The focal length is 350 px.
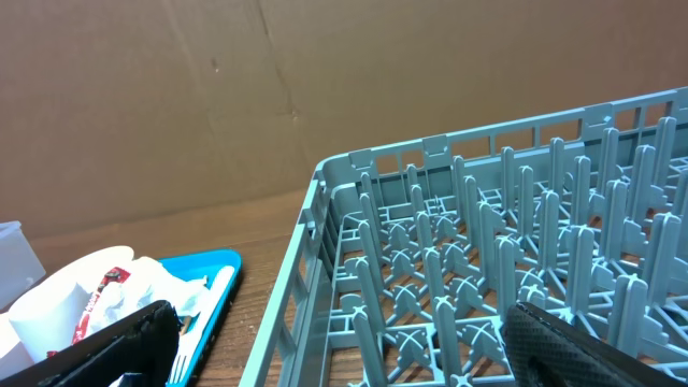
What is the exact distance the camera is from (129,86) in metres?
0.59

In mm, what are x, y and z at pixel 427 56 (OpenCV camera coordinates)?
(133, -208, 534)

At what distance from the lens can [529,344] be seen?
8.3cm

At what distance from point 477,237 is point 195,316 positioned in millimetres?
327

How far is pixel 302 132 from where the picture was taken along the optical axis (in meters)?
0.60

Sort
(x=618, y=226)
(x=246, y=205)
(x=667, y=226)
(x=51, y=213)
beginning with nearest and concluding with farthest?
(x=667, y=226), (x=618, y=226), (x=246, y=205), (x=51, y=213)

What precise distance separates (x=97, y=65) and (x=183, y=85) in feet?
0.49

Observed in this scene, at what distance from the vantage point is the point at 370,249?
0.33m

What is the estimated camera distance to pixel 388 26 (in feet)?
1.70

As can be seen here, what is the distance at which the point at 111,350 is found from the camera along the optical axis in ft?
0.23

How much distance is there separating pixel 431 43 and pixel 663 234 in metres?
0.40

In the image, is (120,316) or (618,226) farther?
(120,316)

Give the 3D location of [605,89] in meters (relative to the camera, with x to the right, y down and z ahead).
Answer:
(0.410, -0.159, 0.535)

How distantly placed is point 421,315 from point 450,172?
19.8 centimetres

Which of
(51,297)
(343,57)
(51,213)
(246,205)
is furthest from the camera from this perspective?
(51,213)

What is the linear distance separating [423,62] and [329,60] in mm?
146

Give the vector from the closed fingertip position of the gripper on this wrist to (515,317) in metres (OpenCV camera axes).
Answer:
(0.046, -0.002, -0.004)

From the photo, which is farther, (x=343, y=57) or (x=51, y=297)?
(x=343, y=57)

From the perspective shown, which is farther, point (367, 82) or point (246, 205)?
point (246, 205)

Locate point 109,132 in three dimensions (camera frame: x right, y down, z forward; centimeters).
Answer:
(-42.6, -10.9, 63.6)

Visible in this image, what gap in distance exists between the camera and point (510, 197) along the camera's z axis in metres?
0.39

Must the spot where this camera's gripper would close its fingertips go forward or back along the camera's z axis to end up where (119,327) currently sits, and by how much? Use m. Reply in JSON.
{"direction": "back", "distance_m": 0.021}

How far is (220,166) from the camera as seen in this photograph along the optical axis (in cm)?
64.8

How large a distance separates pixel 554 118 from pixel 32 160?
896 millimetres

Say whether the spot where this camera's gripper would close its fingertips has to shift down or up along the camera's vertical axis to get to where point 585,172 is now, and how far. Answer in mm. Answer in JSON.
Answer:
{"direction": "up", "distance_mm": 54}

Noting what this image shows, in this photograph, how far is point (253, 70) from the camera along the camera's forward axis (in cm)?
56.4

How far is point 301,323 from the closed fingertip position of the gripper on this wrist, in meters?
0.18
